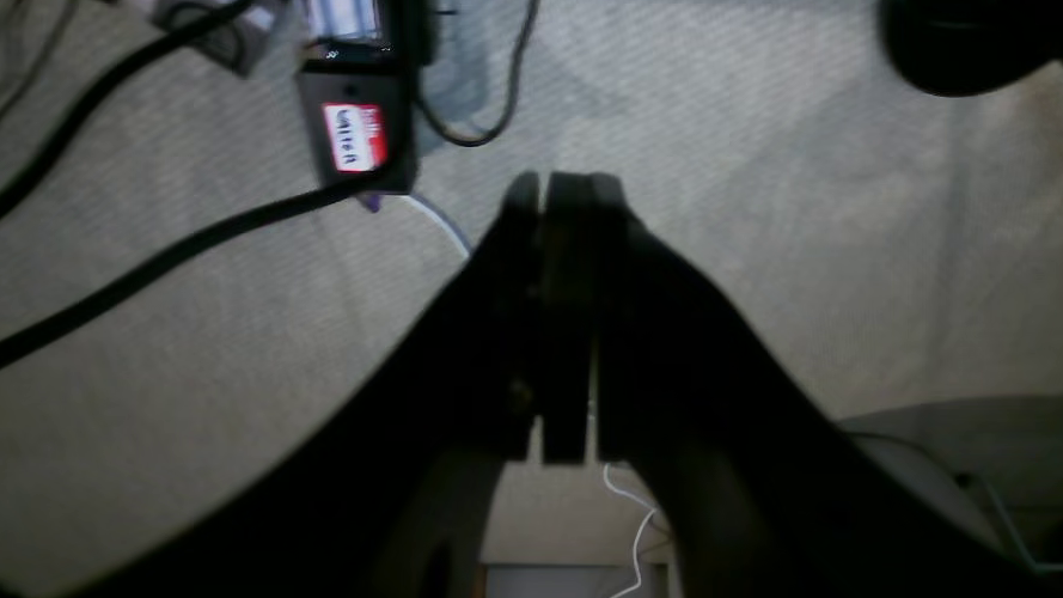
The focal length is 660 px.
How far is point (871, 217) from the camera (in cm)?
76.5
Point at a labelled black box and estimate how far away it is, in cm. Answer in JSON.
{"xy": [355, 138], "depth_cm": 60.0}
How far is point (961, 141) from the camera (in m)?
0.703
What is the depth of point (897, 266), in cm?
82.5
